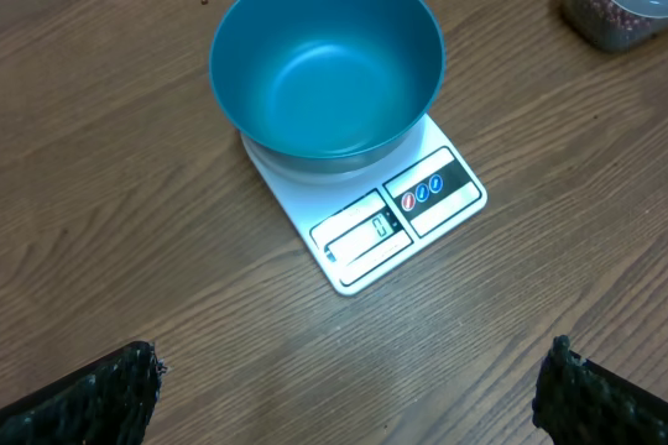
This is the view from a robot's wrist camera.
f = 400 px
fingertip-to-blue bowl seen at 325,66 displacement ... 0.02 m to the left, 0.04 m up, 0.30 m forward
the white scale seen at 370,214 axial distance ahead of gripper ... 0.23 m
L/R of the white scale seen at 370,214 w.r.t. gripper ... Right
